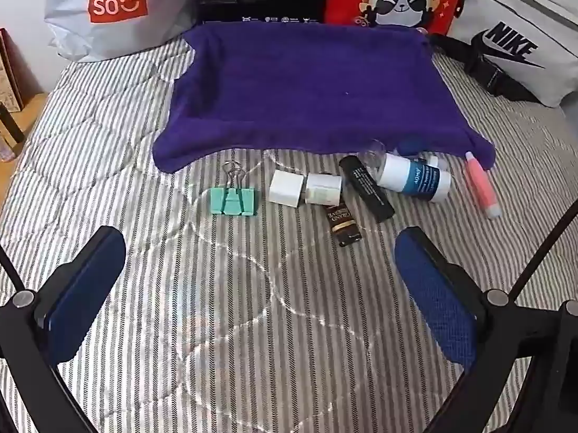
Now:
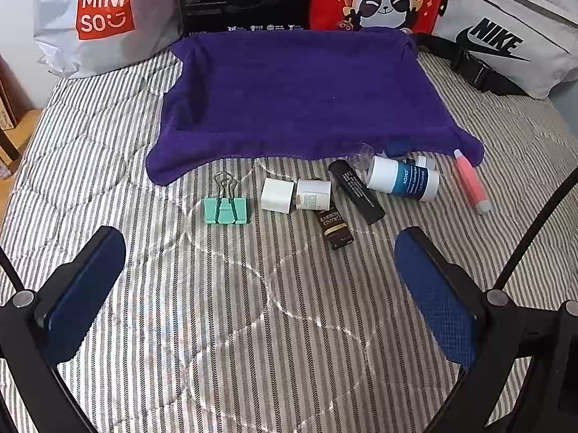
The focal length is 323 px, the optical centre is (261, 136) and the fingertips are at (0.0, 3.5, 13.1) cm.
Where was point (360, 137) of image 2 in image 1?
[372, 134]
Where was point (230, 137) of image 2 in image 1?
[240, 127]
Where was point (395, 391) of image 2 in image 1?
[396, 395]
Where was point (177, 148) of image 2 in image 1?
[185, 135]
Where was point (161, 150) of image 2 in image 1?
[169, 137]
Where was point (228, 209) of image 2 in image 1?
[235, 200]
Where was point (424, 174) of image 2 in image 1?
[435, 174]
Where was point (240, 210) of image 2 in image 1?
[247, 202]
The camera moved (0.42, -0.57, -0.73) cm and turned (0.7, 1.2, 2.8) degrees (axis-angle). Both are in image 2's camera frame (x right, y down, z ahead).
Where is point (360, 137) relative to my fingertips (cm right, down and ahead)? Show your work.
Match in image 1: (372, 134)
Lens distortion: small
Corrected for the turn = (372, 134) rotated by (-0.7, -1.2, -2.8) degrees = (364, 133)
Disparity in x = 364 - 360 = 4 px, too small to triangulate
Estimated depth: about 33.8 cm
Right of the camera: about 10.7 cm
Down from the camera: about 0.1 cm
From the fingertips = (right, down, depth) - fingertips = (10.7, 0.1, 33.8) - (0.0, 3.5, 13.1) = (10.7, -3.4, 20.7) cm
If I closed now, would that point be between the fingertips? no
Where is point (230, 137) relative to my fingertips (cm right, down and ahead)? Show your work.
Match in image 1: (240, 127)
Lens distortion: small
Corrected for the turn = (240, 127) rotated by (-0.7, -1.2, -2.8) degrees = (233, 132)
Disparity in y = 132 - 137 = -5 px, too small to triangulate
Estimated depth: about 33.5 cm
Right of the camera = (x - centre x) * depth / focal length = (230 - 261) * 33.5 / 323 = -3.2 cm
Down from the camera = (y - centre y) * depth / focal length = (137 - 136) * 33.5 / 323 = 0.1 cm
From the fingertips = (right, down, depth) - fingertips = (-3.2, 0.1, 33.5) - (0.0, 3.5, 13.1) = (-3.2, -3.4, 20.4) cm
If I closed now, would that point be between the fingertips? no
